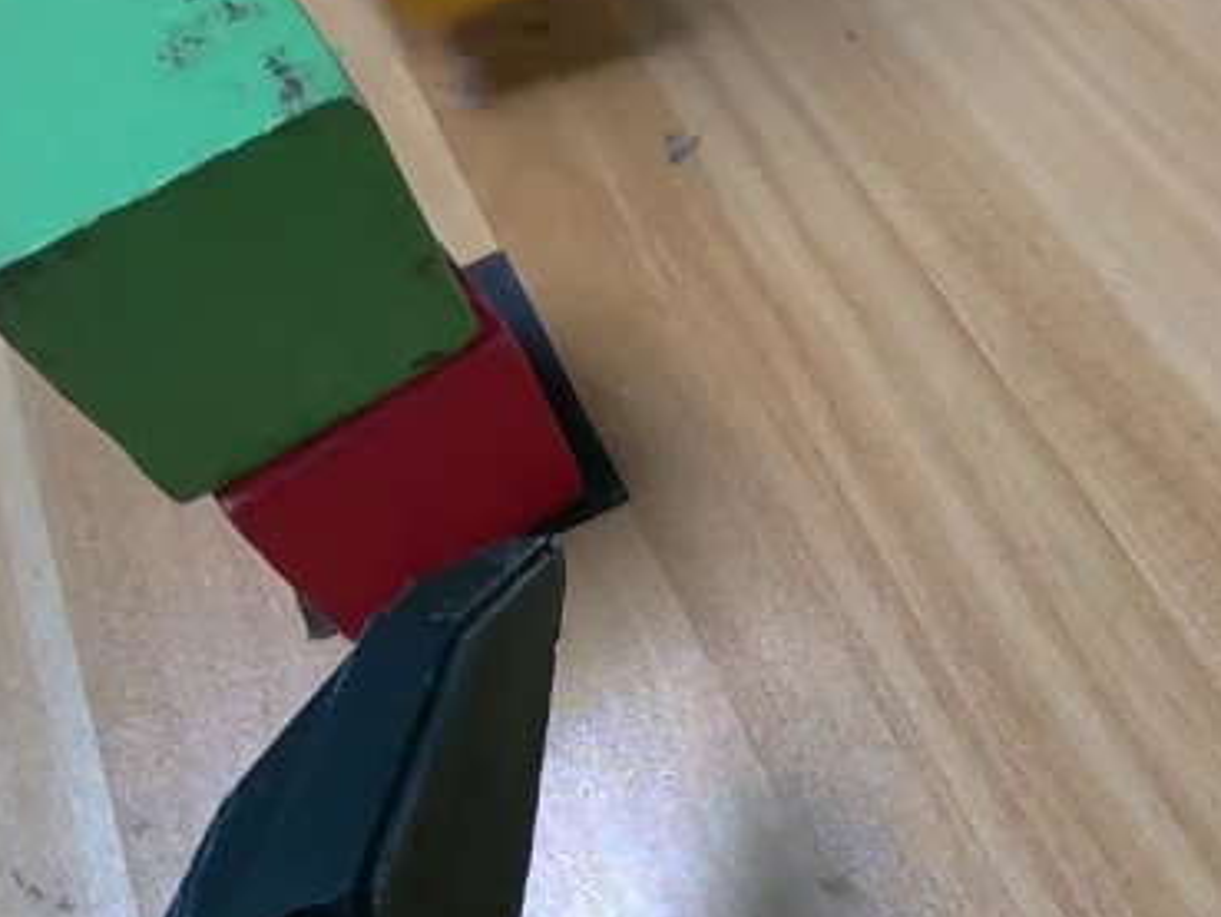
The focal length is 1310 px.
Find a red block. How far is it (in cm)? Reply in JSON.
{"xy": [458, 465], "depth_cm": 17.1}
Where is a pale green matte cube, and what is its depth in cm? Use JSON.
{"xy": [163, 193], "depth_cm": 12.1}
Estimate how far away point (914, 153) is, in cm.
22.2
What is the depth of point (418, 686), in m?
0.094
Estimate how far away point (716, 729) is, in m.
0.173
